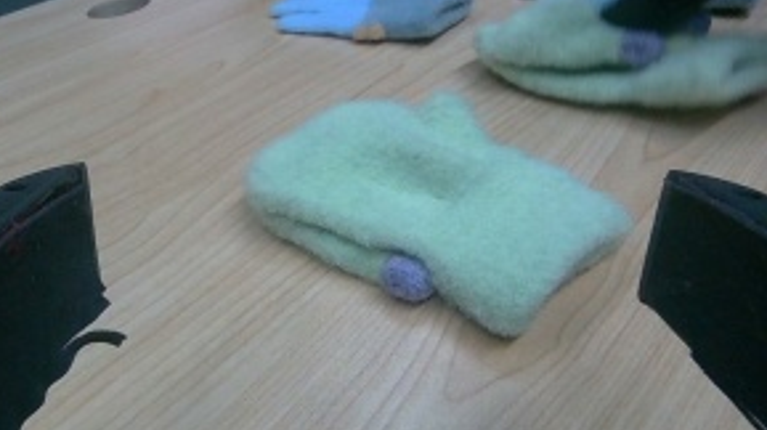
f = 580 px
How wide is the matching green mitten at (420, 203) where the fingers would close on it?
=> Around 101 mm, I'd say.
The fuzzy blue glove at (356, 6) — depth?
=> Its depth is about 355 mm.
